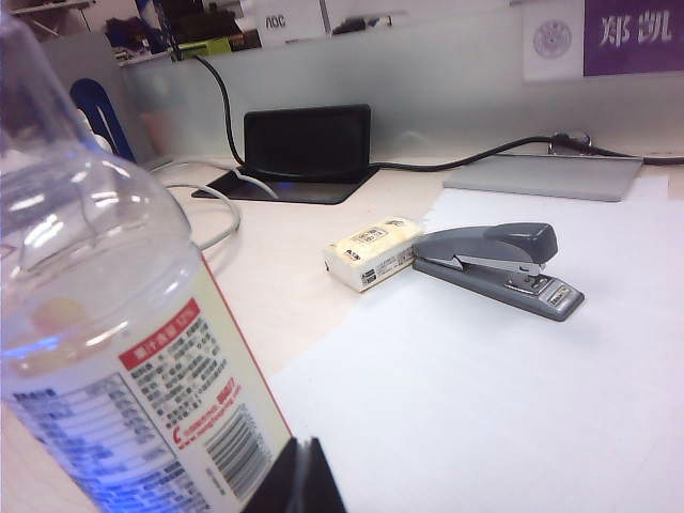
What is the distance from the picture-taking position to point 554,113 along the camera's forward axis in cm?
54.7

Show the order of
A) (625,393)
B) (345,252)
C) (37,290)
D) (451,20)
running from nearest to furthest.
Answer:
1. (37,290)
2. (625,393)
3. (345,252)
4. (451,20)

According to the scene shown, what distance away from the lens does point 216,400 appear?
0.135 metres

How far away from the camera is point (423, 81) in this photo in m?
0.604

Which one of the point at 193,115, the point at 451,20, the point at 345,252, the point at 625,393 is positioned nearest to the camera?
the point at 625,393

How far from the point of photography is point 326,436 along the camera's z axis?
290 millimetres

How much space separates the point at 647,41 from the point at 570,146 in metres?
0.123

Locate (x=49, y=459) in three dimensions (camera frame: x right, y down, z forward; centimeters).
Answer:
(-19.9, 13.6, 32.4)

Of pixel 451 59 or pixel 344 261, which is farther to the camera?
pixel 451 59

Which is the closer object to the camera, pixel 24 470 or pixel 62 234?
pixel 62 234

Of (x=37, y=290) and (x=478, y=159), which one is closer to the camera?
(x=37, y=290)

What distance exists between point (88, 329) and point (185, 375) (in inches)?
1.07

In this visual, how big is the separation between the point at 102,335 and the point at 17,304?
0.72 inches

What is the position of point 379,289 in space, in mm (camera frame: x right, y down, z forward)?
(27, 29, 409)

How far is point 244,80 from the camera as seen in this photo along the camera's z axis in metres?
0.740

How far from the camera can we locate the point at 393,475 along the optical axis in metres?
0.259

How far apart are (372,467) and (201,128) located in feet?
2.374

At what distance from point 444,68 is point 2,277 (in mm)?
561

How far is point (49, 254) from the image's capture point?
107 mm

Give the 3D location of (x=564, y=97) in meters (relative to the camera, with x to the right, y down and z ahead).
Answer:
(0.236, -0.171, 0.531)

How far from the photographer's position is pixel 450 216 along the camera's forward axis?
49.5 centimetres

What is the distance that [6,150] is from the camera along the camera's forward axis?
0.103 m

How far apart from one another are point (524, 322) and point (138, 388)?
279mm
